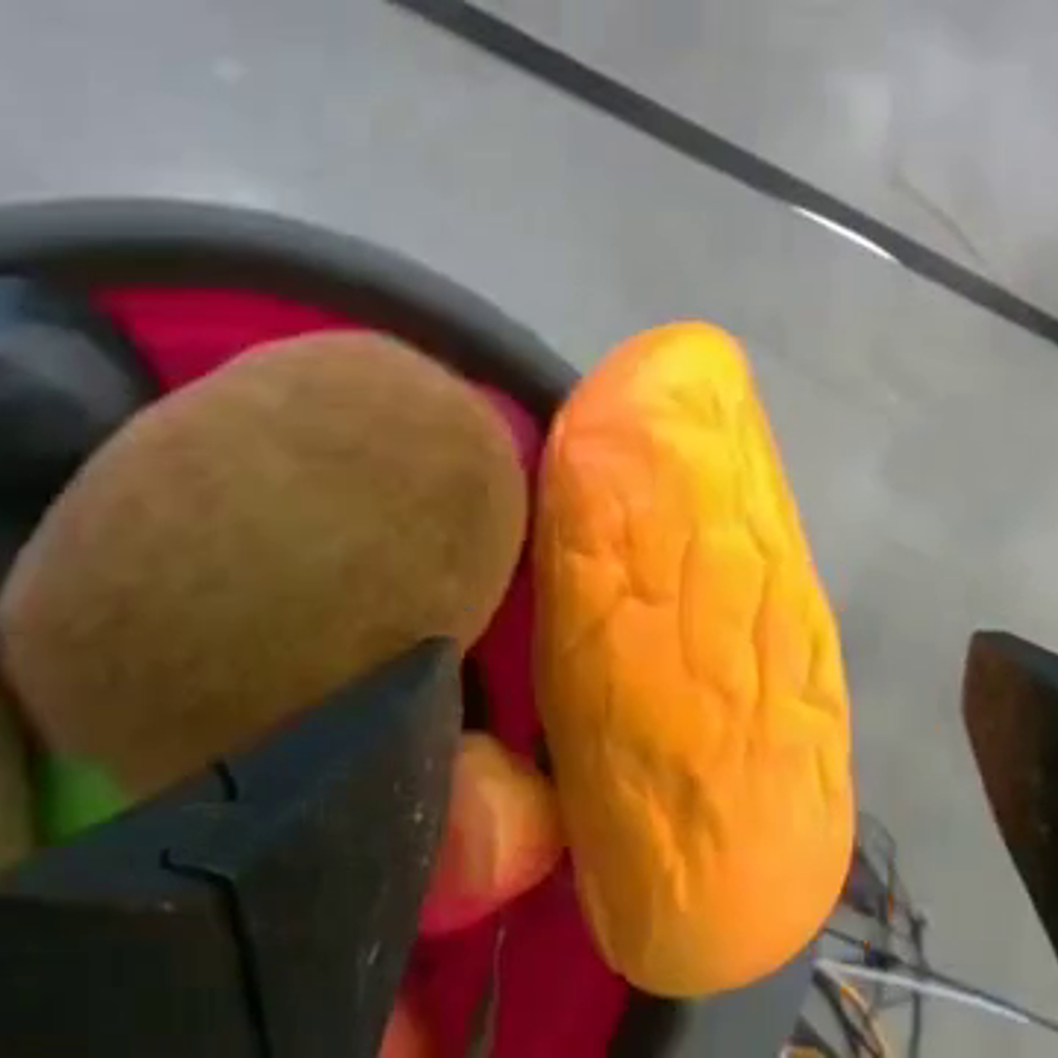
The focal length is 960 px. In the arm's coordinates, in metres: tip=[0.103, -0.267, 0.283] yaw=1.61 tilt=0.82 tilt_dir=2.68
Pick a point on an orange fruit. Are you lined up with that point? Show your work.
Orange fruit: at (683, 662)
Going straight down, the gripper lands at: (575, 730)
Offset right in the image ≈ 0.012 m
Offset up in the image ≈ 0.010 m
Image right, in the arm's axes = (cos(yaw), sin(yaw)) = (cos(1.61), sin(1.61)) = (-0.039, 0.999)
Image up, in the arm's axes = (-sin(yaw), cos(yaw)) = (-0.999, -0.039)
Move = offset right × image right + offset up × image up = 0.012 × (-0.039, 0.999) + 0.010 × (-0.999, -0.039) = (-0.010, 0.012) m
New position = tip + move = (0.103, -0.267) + (-0.010, 0.012) = (0.093, -0.255) m
Distance to move = √((-0.010)² + 0.012²) = 0.016 m
Lined up (within 0.02 m)? 0.016 < 0.02, so yes
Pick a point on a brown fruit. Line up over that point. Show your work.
Brown fruit: at (254, 556)
Going straight down, the gripper lands at: (575, 730)
Offset right in the image ≈ -0.051 m
Offset up in the image ≈ 0.015 m
Image right, in the arm's axes = (cos(yaw), sin(yaw)) = (cos(1.61), sin(1.61)) = (-0.039, 0.999)
Image up, in the arm's axes = (-sin(yaw), cos(yaw)) = (-0.999, -0.039)
Move = offset right × image right + offset up × image up = -0.051 × (-0.039, 0.999) + 0.015 × (-0.999, -0.039) = (-0.013, -0.052) m
New position = tip + move = (0.103, -0.267) + (-0.013, -0.052) = (0.090, -0.319) m
Distance to move = √((-0.013)² + (-0.052)²) = 0.054 m
Lined up to begin with (within 0.02 m)? 0.054 ≥ 0.02, so no
